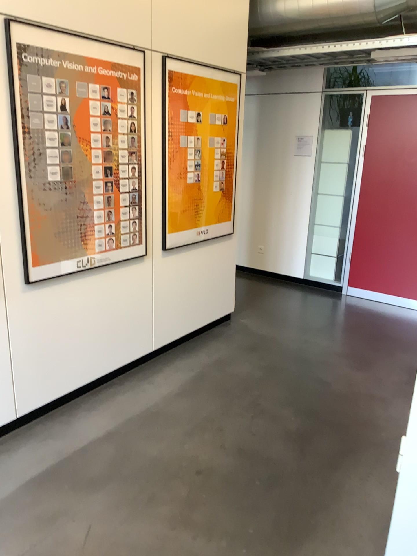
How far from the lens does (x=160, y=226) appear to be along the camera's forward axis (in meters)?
3.32

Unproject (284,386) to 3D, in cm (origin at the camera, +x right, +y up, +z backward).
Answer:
(53, -79, -318)

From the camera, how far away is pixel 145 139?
3.03 meters

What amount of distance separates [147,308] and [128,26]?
1836mm

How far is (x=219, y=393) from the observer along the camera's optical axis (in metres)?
3.07

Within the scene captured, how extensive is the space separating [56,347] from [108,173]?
1088mm

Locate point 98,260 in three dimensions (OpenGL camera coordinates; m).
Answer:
(-0.68, 0.07, -2.86)

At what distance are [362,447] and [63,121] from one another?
242cm

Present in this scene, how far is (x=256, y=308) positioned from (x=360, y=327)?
1016 millimetres

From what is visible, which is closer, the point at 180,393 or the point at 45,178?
the point at 45,178

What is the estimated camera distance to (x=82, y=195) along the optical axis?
267 cm

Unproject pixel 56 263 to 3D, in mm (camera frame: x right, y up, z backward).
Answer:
(-855, 51, -2613)

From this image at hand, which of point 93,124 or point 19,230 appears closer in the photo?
point 19,230

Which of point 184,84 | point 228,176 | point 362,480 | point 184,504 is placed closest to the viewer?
point 184,504

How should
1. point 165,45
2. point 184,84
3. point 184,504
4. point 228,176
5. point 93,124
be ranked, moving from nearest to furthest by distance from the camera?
1. point 184,504
2. point 93,124
3. point 165,45
4. point 184,84
5. point 228,176

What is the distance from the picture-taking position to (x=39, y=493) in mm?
2160

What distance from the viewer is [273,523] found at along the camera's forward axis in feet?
6.66

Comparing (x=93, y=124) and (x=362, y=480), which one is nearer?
(x=362, y=480)

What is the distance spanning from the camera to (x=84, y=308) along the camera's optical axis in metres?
2.87

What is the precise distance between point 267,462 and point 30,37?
96.6 inches

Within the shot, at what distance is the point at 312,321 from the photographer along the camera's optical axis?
4.38m

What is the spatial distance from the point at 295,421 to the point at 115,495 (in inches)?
45.4

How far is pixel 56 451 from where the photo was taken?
2.45 meters
